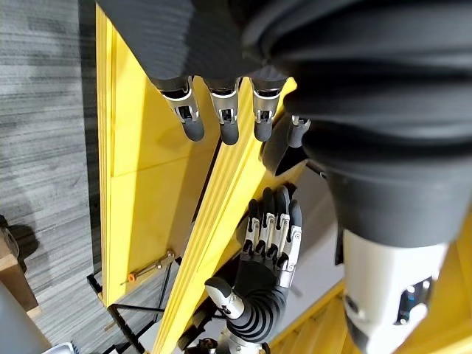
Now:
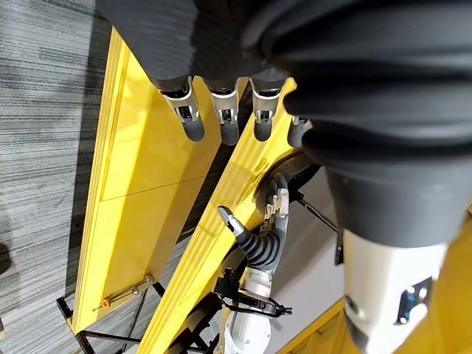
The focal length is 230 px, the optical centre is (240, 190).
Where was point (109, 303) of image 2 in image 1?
[135, 277]
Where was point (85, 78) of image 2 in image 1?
[80, 49]
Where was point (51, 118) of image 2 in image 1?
[52, 95]
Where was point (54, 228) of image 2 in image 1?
[74, 208]
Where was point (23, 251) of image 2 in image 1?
[47, 232]
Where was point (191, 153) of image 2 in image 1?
hidden
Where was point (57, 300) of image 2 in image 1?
[87, 277]
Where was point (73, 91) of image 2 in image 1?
[69, 64]
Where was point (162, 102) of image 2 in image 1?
hidden
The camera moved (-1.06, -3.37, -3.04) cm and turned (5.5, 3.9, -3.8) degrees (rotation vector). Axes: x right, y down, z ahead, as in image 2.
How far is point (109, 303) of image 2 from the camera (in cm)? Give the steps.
Match in image 1: (135, 277)
Lens distortion: small
Without the rotation = (135, 277) rotated by (-5.5, -3.9, 3.8) degrees = (104, 299)
Parallax in x = 104 − 109 = -5 px, too small to triangulate
Estimated depth ≈ 114.3 cm
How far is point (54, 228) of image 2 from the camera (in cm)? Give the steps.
Match in image 1: (74, 208)
Lens distortion: small
Without the rotation = (74, 208) rotated by (-5.5, -3.9, 3.8) degrees = (45, 220)
Parallax in x = 45 − 54 = -9 px, too small to triangulate
Estimated depth ≈ 91.3 cm
